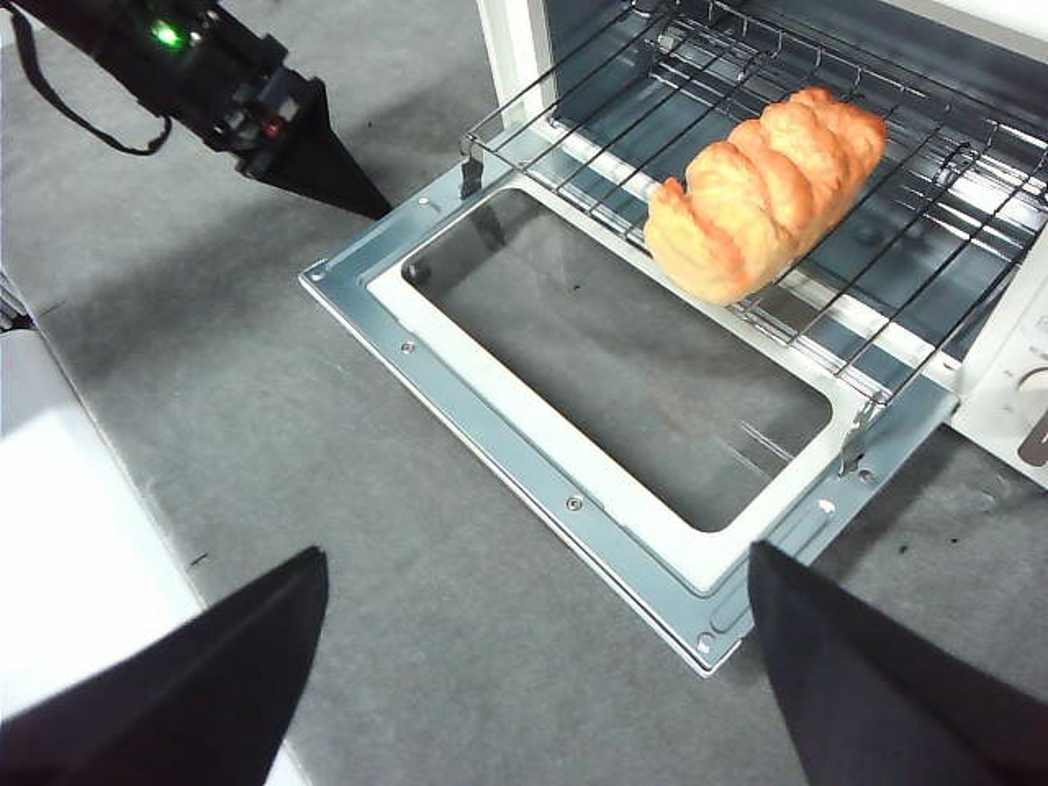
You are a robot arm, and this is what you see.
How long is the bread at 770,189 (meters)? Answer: Approximately 0.107 meters
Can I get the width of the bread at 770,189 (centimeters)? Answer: Approximately 5.7 centimeters
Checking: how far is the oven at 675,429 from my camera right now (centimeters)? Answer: Approximately 37.3 centimeters
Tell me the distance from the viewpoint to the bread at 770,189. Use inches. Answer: Approximately 11.6 inches
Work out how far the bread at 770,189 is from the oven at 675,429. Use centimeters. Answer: Approximately 12.9 centimeters
